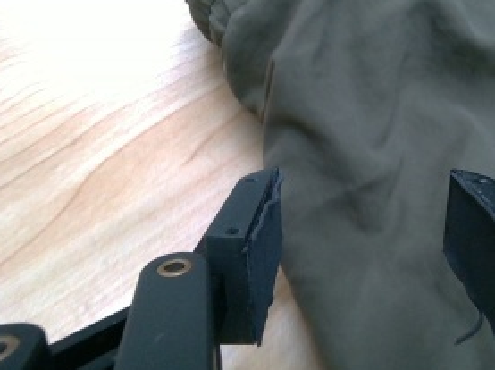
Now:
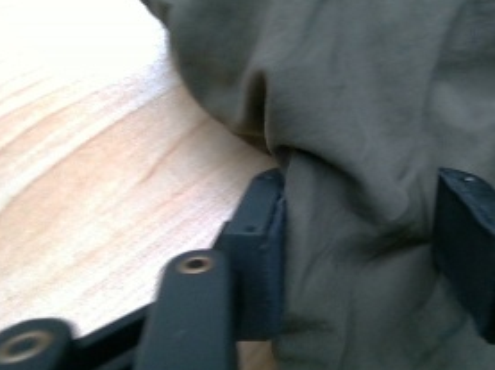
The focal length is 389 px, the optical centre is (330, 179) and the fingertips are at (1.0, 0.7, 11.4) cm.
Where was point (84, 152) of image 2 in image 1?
[142, 140]
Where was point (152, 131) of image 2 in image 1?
[193, 125]
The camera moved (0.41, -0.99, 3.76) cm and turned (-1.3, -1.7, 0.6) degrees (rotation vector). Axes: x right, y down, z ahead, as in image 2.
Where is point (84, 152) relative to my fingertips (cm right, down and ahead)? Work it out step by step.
Same point in image 1: (142, 140)
Lens distortion: small
With the camera's turn undone = (142, 140) rotated by (1.3, 1.7, -0.6) degrees = (155, 134)
Parallax in x = 155 - 84 = 71 px
Pixels from centre = 155 - 330 = -175 px
Depth = (focal length * move right - pixels from centre * move ahead) / parallax = (389 * 0.41 - (-175) * 3.76) / 71 = (159.49 - (-658)) / 71 = 817.49 / 71 = 11.5 cm
Right of the camera = (x - centre x) * depth / focal length = (84 - 330) * 11.5 / 389 = -7.3 cm
Down from the camera = (y - centre y) * depth / focal length = (152 - 179) * 11.5 / 389 = -0.8 cm
From the fingertips = (right, down, depth) - fingertips = (-7.3, -0.8, 11.5) - (1.0, 0.7, 11.4) = (-8.3, -1.5, 0.1) cm
Would closing now pinch that exact spot? no
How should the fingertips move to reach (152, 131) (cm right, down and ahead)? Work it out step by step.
Same point in image 1: (193, 125)
Lens distortion: small
With the camera's turn undone = (193, 125) rotated by (1.3, 1.7, -0.6) degrees = (205, 118)
Parallax in x = 205 - 152 = 53 px
Pixels from centre = 205 - 330 = -125 px
Depth = (focal length * move right - pixels from centre * move ahead) / parallax = (389 * 0.41 - (-125) * 3.76) / 53 = (159.49 - (-470)) / 53 = 629.49 / 53 = 11.9 cm
Right of the camera = (x - centre x) * depth / focal length = (152 - 330) * 11.9 / 389 = -5.4 cm
Down from the camera = (y - centre y) * depth / focal length = (131 - 179) * 11.9 / 389 = -1.5 cm
From the fingertips = (right, down, depth) - fingertips = (-5.4, -1.5, 11.9) - (1.0, 0.7, 11.4) = (-6.4, -2.2, 0.5) cm
Would closing now pinch that exact spot? no
